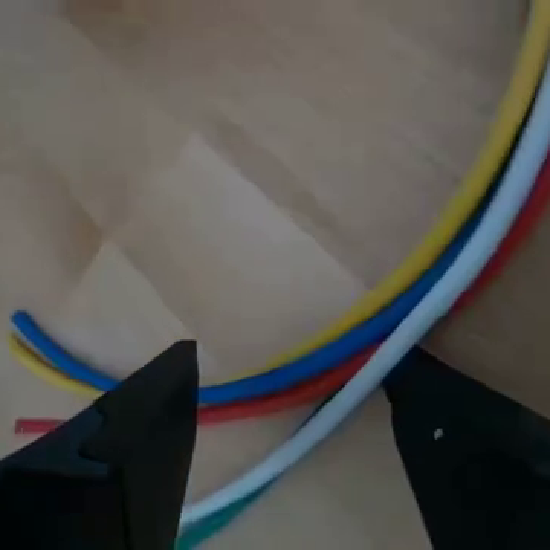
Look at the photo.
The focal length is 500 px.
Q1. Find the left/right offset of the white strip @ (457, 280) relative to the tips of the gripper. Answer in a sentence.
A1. Compared with the fingertips, the white strip @ (457, 280) sits off to the side by 0.029 m to the right.

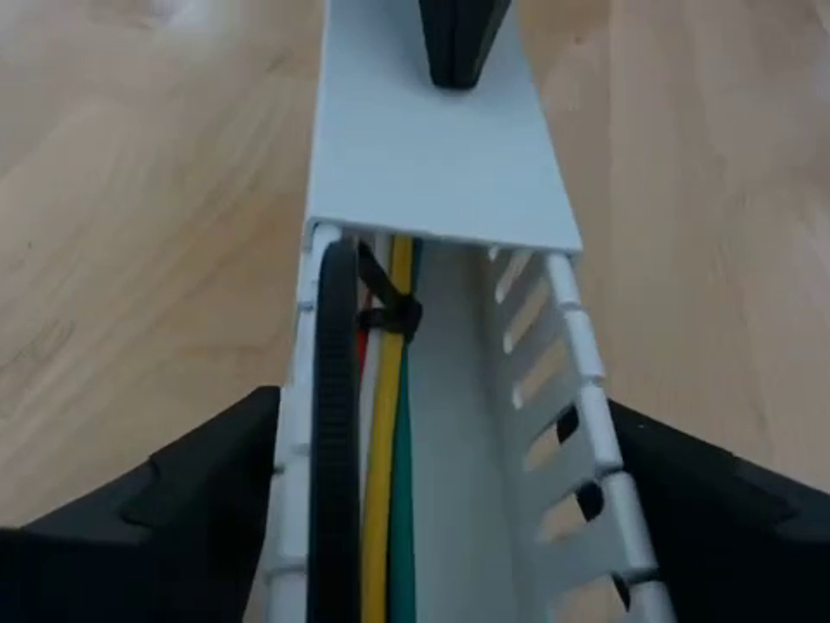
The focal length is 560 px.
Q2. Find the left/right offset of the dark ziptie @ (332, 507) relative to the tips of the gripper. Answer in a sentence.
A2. Compared with the fingertips, the dark ziptie @ (332, 507) sits off to the side by 0.015 m to the left.

